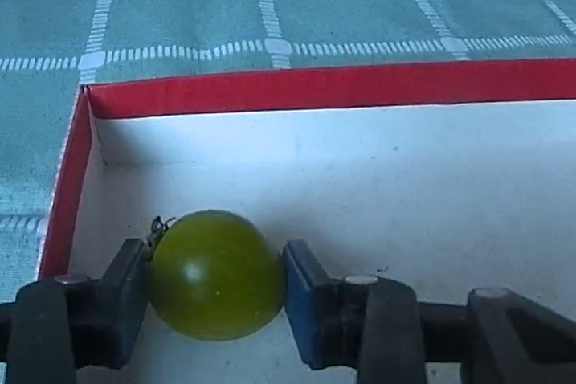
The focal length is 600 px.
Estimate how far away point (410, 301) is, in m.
0.091
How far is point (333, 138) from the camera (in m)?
0.208
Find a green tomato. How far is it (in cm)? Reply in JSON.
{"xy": [214, 271], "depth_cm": 13.1}
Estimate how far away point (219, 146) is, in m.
0.207
